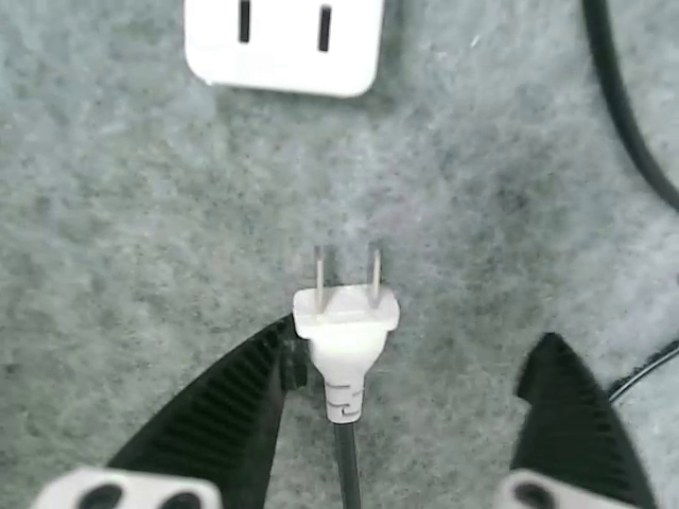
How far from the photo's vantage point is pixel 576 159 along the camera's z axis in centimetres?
11.1

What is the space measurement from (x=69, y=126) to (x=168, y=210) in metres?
0.025

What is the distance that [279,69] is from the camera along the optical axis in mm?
76

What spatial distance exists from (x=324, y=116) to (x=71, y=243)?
0.063 metres

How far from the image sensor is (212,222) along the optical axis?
0.108 metres

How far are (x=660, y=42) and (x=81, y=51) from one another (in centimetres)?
11.8

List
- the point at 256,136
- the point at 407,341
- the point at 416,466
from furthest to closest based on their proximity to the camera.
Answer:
the point at 416,466 > the point at 407,341 > the point at 256,136

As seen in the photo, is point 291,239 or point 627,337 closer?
point 291,239

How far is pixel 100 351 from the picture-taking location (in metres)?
0.119

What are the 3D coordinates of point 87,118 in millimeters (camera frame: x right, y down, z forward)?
(-52, -27, 96)

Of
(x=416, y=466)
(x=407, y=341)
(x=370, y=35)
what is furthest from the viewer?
(x=416, y=466)

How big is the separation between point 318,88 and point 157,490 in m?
0.067

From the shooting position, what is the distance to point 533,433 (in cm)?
9.2

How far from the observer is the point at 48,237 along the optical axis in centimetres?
10.5

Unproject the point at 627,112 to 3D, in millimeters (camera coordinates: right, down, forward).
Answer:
(60, -31, 103)

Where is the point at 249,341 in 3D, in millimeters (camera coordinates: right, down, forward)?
(-23, 20, 109)

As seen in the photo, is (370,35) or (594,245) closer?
(370,35)

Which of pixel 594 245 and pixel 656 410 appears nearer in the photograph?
pixel 594 245

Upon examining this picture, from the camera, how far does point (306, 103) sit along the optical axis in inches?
3.92

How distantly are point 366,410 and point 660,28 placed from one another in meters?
0.116

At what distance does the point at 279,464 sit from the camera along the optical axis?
14.2 cm

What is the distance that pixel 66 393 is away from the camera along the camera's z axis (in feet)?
0.402
